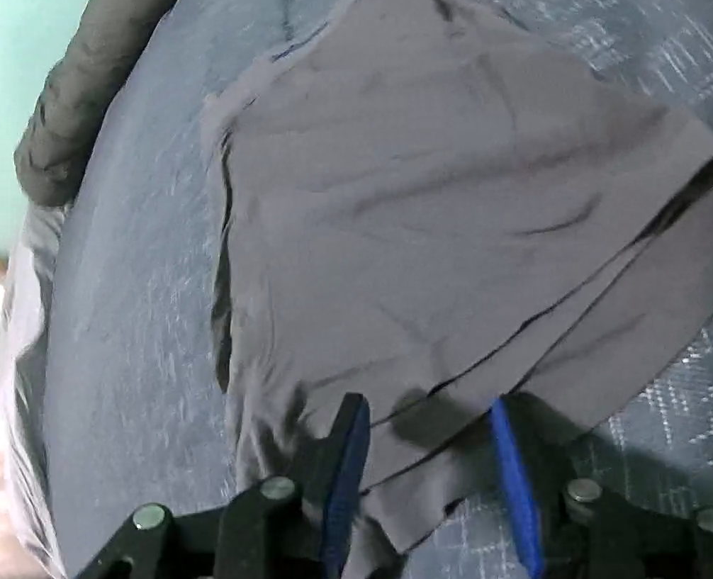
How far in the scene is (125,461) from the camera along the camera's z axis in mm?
334

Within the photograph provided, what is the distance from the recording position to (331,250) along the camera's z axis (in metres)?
0.156

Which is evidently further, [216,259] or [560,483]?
[216,259]

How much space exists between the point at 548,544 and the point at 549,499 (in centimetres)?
1.0

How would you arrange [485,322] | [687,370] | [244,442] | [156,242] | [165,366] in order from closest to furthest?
[687,370] → [485,322] → [244,442] → [165,366] → [156,242]

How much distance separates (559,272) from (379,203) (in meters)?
0.065

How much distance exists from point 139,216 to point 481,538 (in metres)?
0.388

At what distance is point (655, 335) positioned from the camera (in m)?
0.077

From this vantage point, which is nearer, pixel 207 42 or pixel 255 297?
pixel 255 297

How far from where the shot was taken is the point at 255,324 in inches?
7.16

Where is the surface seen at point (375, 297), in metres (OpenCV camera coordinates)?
(0.006, 0.002, 0.137)

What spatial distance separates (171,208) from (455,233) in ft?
0.836

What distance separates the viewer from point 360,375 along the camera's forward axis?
13.6cm

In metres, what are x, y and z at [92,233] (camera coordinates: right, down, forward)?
(-0.419, -0.087, 0.601)

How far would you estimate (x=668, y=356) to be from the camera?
75mm

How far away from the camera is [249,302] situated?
0.188m

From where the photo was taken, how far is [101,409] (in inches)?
16.03

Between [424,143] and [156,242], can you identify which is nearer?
[424,143]

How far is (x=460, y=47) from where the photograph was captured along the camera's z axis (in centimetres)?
12.7

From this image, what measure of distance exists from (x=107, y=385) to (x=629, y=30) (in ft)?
1.554

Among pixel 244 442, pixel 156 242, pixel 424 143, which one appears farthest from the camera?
pixel 156 242

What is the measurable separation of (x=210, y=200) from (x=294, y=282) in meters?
0.114

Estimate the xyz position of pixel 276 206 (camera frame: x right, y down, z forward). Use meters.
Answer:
(-0.035, -0.035, 0.187)
